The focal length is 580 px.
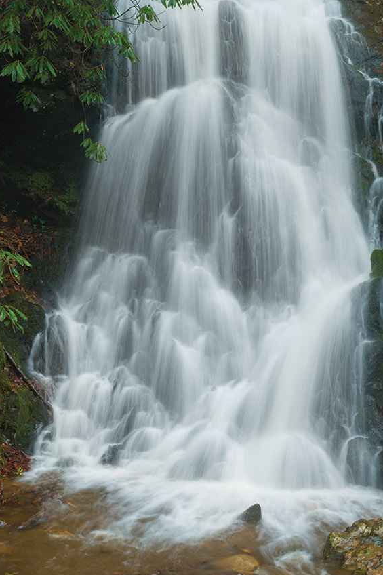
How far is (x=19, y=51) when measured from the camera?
7.93 meters

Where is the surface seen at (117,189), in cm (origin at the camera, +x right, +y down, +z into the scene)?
(-132, -175, 1026)

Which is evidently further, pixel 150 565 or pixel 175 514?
pixel 175 514

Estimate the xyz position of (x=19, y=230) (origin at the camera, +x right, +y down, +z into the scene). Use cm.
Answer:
(-296, -99, 982)

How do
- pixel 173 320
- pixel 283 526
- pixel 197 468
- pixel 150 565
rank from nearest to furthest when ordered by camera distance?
1. pixel 150 565
2. pixel 283 526
3. pixel 197 468
4. pixel 173 320

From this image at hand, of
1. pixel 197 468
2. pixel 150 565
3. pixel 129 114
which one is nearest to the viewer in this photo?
pixel 150 565

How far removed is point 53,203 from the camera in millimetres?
10055

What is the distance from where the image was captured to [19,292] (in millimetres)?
8802

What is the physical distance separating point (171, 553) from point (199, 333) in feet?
13.3

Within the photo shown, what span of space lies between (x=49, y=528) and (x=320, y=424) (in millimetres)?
3726

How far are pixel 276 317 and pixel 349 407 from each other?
1866mm

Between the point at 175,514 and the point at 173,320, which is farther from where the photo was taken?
the point at 173,320

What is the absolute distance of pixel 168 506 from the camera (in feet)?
20.5

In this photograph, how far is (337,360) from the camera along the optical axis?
7839 mm

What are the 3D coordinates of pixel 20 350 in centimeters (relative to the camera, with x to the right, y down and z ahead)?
(-249, 92, 828)

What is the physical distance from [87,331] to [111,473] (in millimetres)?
2531

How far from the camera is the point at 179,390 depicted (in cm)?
831

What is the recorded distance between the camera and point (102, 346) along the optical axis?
8807mm

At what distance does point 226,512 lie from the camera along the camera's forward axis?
20.3 feet

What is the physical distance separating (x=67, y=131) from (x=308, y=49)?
16.5 ft

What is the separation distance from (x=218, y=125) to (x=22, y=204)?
380 centimetres

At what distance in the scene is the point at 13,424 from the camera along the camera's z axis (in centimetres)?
720

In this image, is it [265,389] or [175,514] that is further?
[265,389]
